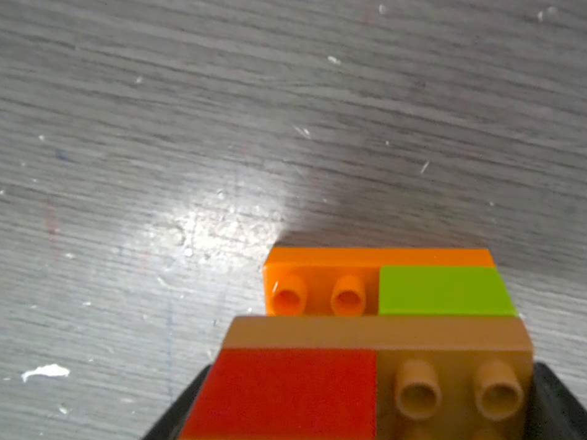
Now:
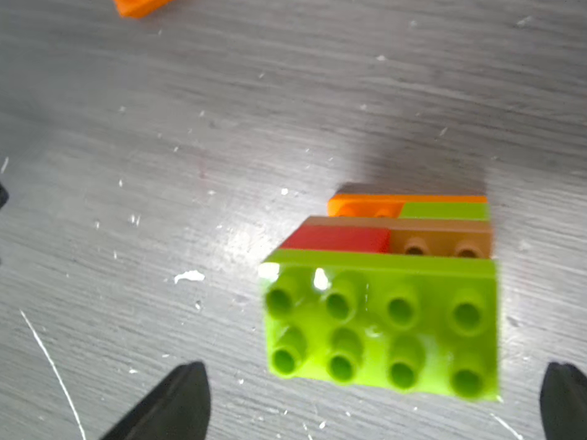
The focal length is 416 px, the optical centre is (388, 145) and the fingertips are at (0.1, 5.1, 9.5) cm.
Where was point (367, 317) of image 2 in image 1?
out of view
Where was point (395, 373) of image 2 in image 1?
out of view
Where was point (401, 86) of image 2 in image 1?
[364, 102]
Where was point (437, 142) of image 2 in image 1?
[415, 182]
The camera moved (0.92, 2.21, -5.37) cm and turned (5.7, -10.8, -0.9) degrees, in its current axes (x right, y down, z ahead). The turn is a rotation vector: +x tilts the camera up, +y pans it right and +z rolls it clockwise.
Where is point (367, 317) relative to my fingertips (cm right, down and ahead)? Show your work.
Same point in image 1: out of view, so can't triangulate
Depth by eye ≈ 9.5 cm
Right of the camera ≈ -0.5 cm
Down from the camera ≈ 3.7 cm
Offset = (right, down, depth) - fingertips = (-0.5, 3.7, 9.5) - (0.1, 5.1, 9.5) = (-0.6, -1.4, 0.0) cm
Would the fingertips close on that exact spot? maybe
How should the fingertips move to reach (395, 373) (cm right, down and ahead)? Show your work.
Same point in image 1: out of view, so can't triangulate
Depth by eye ≈ 9.4 cm
Right of the camera ≈ 0.2 cm
Down from the camera ≈ 4.8 cm
Offset = (right, down, depth) - fingertips = (0.2, 4.8, 9.4) - (0.1, 5.1, 9.5) = (0.1, -0.3, -0.1) cm
Would the fingertips close on that exact spot? yes
